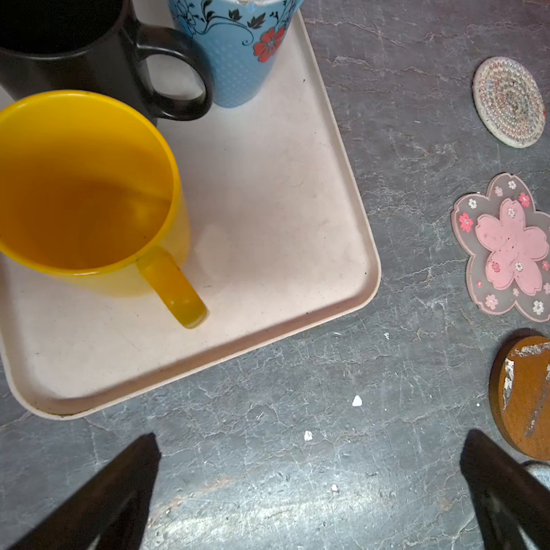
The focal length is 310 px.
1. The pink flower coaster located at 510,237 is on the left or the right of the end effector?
right
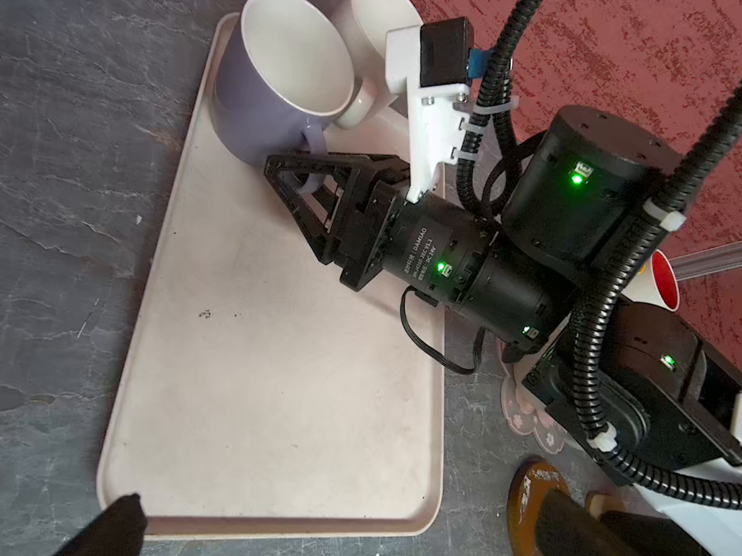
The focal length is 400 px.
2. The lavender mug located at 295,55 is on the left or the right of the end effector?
left
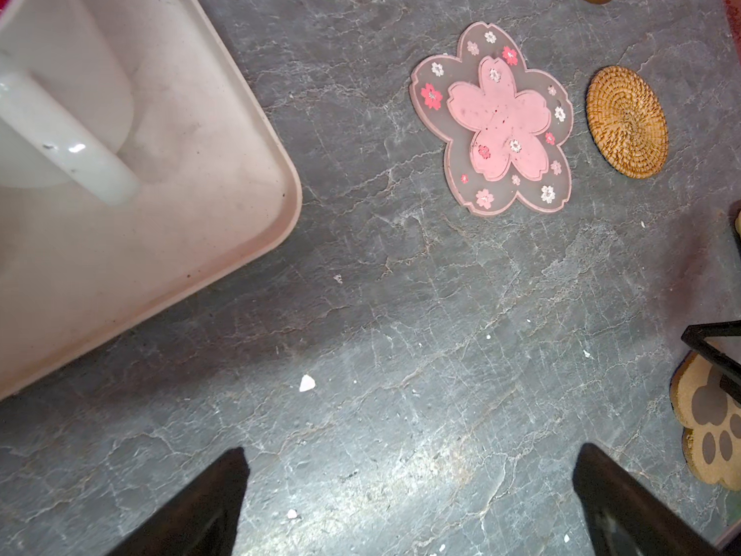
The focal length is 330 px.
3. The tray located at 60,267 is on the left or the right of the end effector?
left
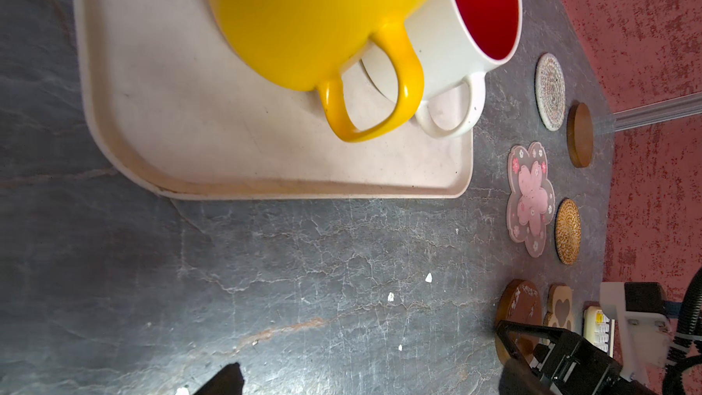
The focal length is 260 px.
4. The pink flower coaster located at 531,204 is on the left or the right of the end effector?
right
